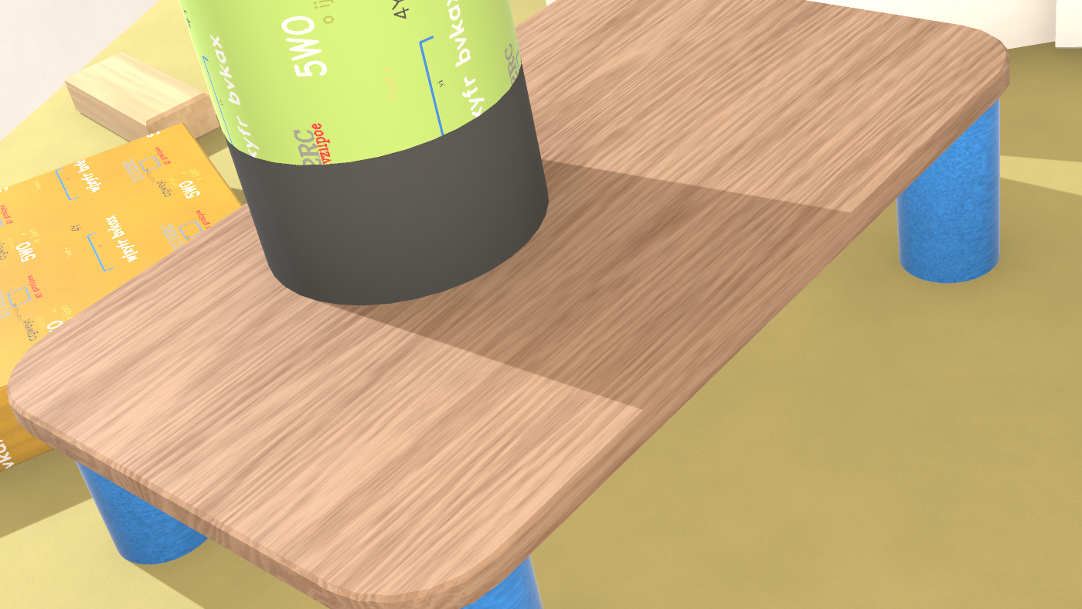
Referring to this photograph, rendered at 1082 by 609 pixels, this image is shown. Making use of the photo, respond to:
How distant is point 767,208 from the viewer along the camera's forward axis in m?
0.365

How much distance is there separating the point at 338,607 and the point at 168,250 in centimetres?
21.8

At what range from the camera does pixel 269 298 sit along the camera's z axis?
1.220 ft

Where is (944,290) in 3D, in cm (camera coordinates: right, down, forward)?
(11.7, -0.4, 42.9)

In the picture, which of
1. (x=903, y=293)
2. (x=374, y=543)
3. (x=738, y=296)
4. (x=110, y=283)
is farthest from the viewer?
(x=110, y=283)

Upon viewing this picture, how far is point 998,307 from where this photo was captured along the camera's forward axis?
0.419 m

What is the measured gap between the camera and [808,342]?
1.381ft

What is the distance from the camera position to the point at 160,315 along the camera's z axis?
1.229 feet

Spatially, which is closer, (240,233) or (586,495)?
(586,495)

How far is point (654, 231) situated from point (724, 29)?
0.111 m

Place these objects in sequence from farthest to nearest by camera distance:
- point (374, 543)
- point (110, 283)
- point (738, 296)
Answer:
point (110, 283) > point (738, 296) > point (374, 543)

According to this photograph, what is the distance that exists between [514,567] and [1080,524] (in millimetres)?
144

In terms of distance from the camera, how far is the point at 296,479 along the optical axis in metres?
0.312

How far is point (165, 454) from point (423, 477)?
6.3cm

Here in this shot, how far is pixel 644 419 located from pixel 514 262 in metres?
0.071

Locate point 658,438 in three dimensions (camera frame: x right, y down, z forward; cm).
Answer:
(3.1, 3.6, 39.9)

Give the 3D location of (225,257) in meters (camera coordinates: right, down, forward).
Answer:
(-0.084, -0.012, 0.392)

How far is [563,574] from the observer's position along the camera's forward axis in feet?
1.192

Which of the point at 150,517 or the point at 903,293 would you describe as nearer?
the point at 150,517

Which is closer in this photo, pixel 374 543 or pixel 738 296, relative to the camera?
pixel 374 543

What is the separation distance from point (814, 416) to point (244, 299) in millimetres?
152

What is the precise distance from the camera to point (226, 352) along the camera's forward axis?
356 mm

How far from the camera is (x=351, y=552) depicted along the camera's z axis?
11.45 inches
